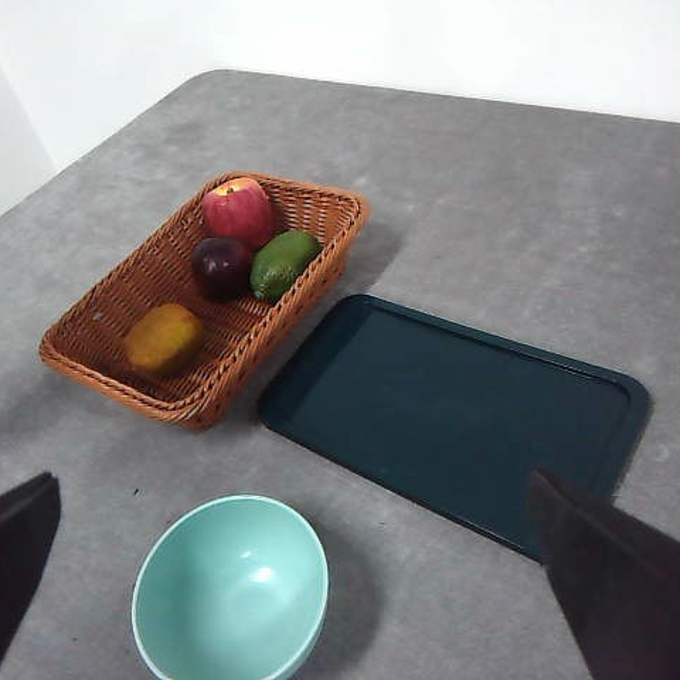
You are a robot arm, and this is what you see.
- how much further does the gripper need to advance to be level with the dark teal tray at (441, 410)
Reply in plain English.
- 34 centimeters ahead.
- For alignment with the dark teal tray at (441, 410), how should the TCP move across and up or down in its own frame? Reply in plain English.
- Shift 11 centimeters to the right and 16 centimeters down.
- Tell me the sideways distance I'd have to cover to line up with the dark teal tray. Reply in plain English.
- Estimate: 11 centimeters to the right.
